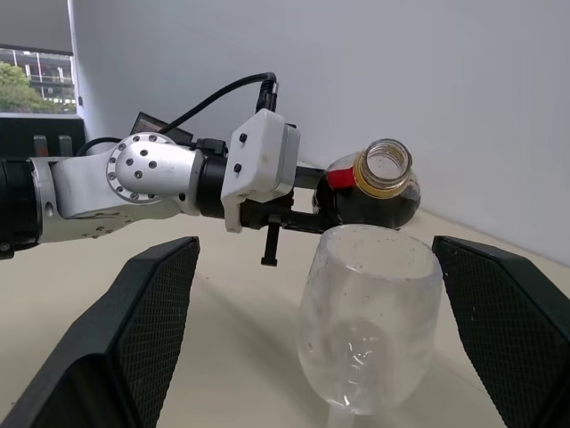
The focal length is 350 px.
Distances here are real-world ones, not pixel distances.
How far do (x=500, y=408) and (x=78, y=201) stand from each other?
0.256 m

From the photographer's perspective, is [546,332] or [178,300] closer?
[546,332]

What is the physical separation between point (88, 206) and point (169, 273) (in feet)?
0.642

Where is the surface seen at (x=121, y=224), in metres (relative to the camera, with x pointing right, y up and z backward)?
(-0.123, -0.008, -0.270)

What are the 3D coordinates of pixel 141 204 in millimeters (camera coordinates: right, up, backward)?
(-99, 7, -248)

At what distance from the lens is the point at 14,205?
226mm

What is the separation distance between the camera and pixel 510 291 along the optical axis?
0.229 ft

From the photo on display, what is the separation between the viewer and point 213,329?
0.361 m

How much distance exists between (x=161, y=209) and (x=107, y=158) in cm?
5.2

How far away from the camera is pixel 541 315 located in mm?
62

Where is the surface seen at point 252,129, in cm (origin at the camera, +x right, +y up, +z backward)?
(-1.7, 5.0, -20.9)

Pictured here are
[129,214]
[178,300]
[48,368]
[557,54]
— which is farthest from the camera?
[557,54]

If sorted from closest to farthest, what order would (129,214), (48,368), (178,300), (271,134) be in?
(48,368), (178,300), (271,134), (129,214)

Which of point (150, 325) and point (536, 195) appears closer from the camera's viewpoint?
point (150, 325)

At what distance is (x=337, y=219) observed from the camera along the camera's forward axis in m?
0.244

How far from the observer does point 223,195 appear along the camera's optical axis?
8.58 inches

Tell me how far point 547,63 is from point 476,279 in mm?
637

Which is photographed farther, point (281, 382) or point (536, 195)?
point (536, 195)

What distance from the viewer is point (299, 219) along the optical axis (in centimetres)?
25.4

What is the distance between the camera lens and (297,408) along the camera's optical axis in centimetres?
28.9

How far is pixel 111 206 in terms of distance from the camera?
24.4 cm

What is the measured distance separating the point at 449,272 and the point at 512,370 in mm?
31

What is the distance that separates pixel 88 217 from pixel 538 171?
0.657 m
